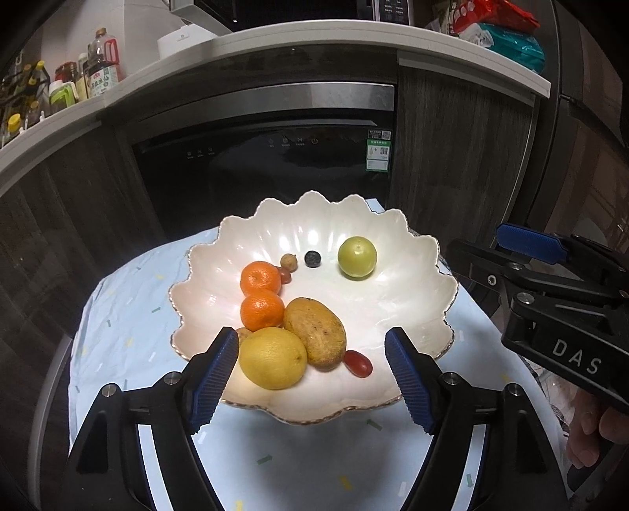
- In a camera frame with z pointing forward, is the z-offset from the blueberry to the yellow citrus fruit at pixel (271, 357) positive or negative?
- negative
- Suppose the photo is turned upside down. Does the red date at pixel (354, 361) end up nearer the bottom than the green fruit at pixel (357, 256)?
- no
